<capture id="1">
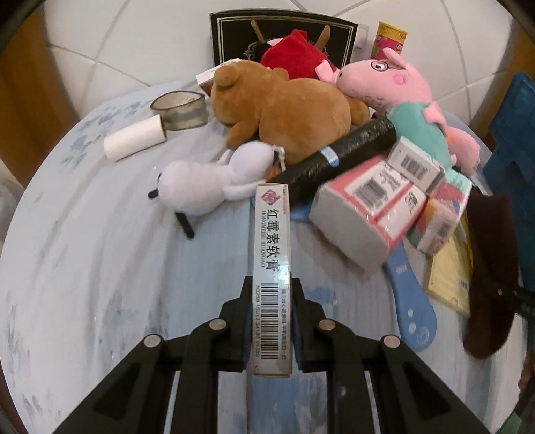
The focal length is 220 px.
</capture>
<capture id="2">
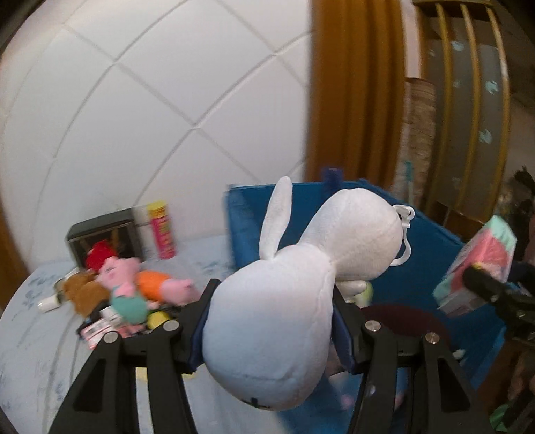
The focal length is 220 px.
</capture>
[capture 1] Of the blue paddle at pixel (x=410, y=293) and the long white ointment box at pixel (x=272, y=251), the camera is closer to the long white ointment box.
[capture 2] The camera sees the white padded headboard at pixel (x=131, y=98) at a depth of 54.6cm.
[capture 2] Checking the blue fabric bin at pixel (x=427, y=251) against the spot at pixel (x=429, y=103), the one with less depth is the blue fabric bin at pixel (x=427, y=251).
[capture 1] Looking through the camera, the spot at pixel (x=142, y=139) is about 26.5cm away.
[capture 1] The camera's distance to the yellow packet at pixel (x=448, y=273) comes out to 18.5cm.
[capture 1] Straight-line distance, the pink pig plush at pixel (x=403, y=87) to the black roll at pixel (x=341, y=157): 13.7cm.
